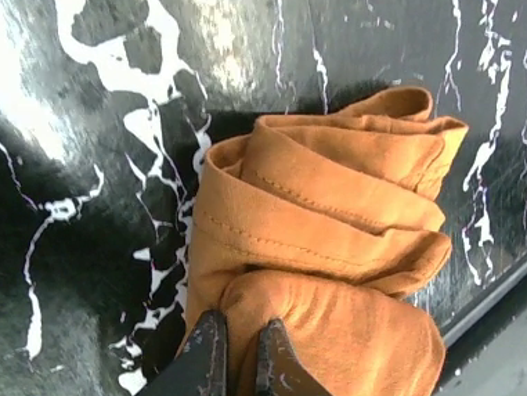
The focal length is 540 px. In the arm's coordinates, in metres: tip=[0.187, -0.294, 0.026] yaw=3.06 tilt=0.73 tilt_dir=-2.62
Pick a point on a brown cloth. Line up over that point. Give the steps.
Brown cloth: at (317, 216)
Where the gripper would land: (214, 296)
Error right in the picture ~ 0.020 m
Error up in the picture ~ 0.029 m
Picture right, in the arm's axes = (cos(yaw), sin(yaw)) = (cos(3.06), sin(3.06)) = (-0.997, 0.082)
Picture up, in the arm's axes = (-sin(yaw), cos(yaw)) = (-0.082, -0.997)
Move = error right * picture right + error up * picture up = 0.020 * (-0.997, 0.082) + 0.029 * (-0.082, -0.997) = (-0.022, -0.027) m
New position = tip + move = (0.187, -0.294) + (-0.022, -0.027) = (0.165, -0.321) m
Length of the move = sqrt((-0.022)**2 + (-0.027)**2) = 0.035 m
Lined up before moving (within 0.02 m)? 0.035 >= 0.02, so no
